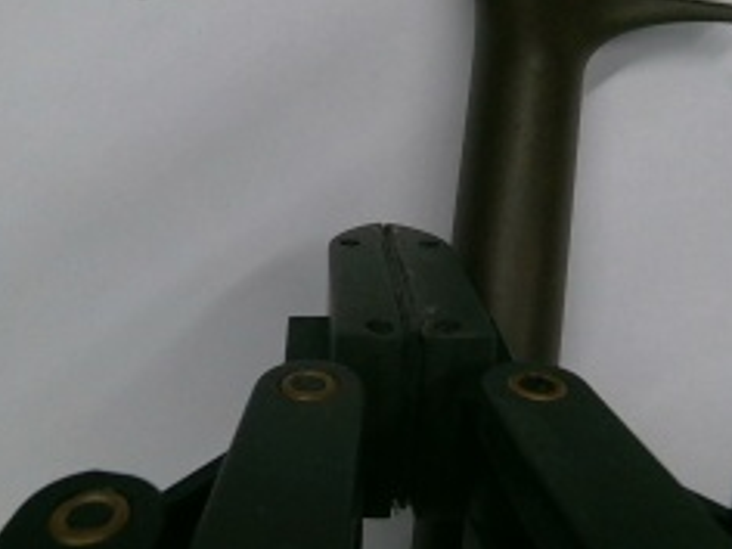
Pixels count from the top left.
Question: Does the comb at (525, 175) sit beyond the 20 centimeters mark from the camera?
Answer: no

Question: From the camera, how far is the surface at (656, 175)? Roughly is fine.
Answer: 12 centimeters.

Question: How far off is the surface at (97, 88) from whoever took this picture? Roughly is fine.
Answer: It's 13 centimeters away.

